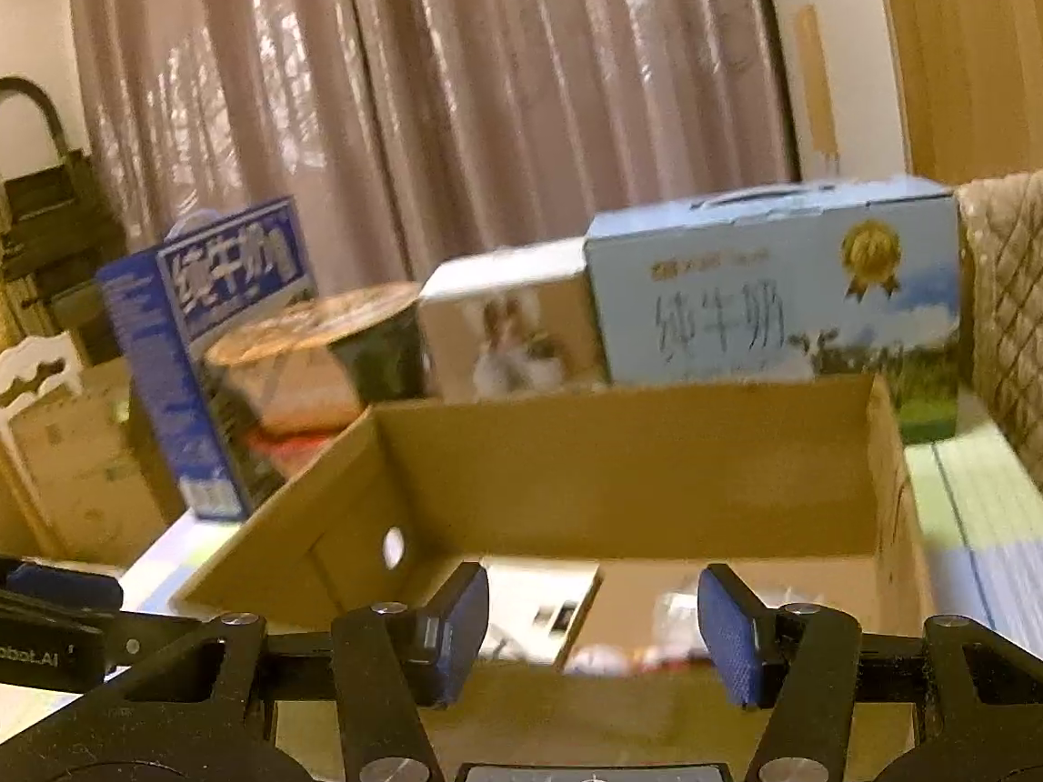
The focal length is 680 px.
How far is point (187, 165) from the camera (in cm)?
149.0
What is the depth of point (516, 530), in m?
0.463
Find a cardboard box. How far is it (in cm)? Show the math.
Position in the image: (506, 322)
Edge pixels: (424, 340), (593, 310)
Apparent span = √((593 - 424)² + (340 - 310)²) = 172 px
Actual span ≈ 13.1 cm
Distance = focal length · actual span / apparent span = 680 · 13.1 / 172 = 51.8 cm
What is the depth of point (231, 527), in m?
0.595
